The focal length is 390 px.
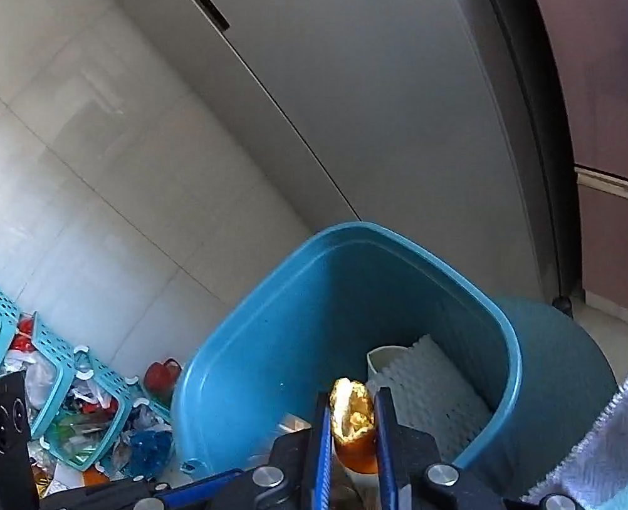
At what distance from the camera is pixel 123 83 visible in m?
0.970

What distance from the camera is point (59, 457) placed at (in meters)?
0.884

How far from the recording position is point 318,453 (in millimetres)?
83

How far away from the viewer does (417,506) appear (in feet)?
0.209

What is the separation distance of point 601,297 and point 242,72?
2.947 feet

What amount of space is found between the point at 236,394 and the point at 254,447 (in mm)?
45

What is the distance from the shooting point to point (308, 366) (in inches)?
12.59

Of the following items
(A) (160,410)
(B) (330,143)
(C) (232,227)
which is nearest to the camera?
(B) (330,143)

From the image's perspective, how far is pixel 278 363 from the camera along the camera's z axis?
305mm

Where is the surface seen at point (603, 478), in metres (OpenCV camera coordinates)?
(0.075, 0.056, 0.066)

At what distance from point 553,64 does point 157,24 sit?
94.1 cm

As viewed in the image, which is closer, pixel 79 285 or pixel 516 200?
pixel 516 200

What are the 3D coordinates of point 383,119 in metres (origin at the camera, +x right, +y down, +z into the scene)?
(0.111, -0.227, 0.606)

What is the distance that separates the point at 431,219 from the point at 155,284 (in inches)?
35.61

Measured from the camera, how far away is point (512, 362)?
0.466ft

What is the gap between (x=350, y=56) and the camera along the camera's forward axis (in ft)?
1.728

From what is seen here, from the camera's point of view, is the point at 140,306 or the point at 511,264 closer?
the point at 511,264

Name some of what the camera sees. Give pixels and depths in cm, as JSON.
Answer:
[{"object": "curved orange peel", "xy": [353, 421], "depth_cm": 10.5}]
